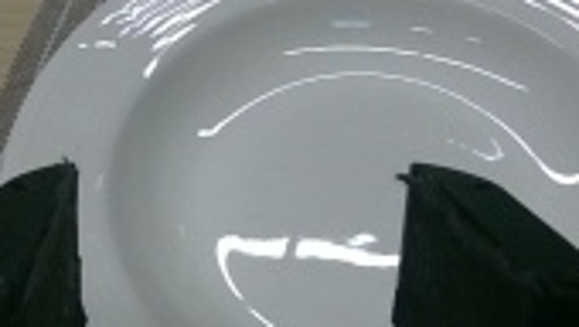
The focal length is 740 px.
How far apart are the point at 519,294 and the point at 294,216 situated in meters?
0.163

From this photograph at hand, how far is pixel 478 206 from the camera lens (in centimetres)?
8.8

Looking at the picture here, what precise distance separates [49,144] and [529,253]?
0.169 m

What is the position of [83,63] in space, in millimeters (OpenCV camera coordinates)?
(-68, -33, 236)

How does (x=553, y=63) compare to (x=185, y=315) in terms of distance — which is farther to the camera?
(x=553, y=63)

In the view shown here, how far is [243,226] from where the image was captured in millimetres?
233

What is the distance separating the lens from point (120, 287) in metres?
0.195

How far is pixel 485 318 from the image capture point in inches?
3.12

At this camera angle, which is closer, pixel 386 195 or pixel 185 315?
pixel 185 315

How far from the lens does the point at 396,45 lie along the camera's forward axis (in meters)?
0.269

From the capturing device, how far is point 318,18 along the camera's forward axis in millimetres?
267

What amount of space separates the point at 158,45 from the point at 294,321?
0.333ft

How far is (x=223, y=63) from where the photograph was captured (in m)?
0.257

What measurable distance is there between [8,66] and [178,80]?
8.3 cm

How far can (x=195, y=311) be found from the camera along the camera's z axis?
0.693ft

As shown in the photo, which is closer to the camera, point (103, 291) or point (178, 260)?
point (103, 291)

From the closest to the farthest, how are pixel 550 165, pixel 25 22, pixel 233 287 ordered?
1. pixel 233 287
2. pixel 550 165
3. pixel 25 22

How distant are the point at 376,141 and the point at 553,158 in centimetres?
5.4

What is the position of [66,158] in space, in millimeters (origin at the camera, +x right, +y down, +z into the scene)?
(-67, -2, 215)

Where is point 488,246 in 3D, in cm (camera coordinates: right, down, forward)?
(2.0, 0.9, 8.1)

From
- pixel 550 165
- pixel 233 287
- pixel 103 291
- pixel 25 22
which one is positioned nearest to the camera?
pixel 103 291

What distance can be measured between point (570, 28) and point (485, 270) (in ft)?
0.629

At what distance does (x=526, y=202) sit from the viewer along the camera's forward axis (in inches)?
9.45
